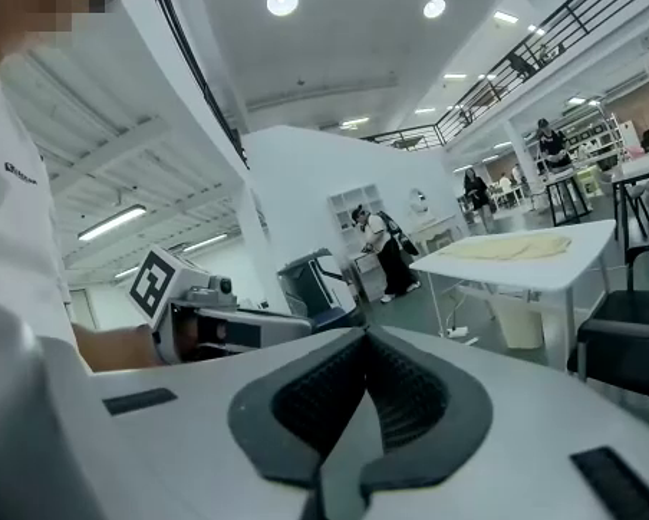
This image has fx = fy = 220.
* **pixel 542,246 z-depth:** 65.9 centimeters
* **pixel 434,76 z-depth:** 510.3 centimeters
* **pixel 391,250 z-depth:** 335.4 centimeters
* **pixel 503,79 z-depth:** 303.7 centimeters
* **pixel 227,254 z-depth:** 573.0 centimeters
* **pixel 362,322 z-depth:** 275.5 centimeters
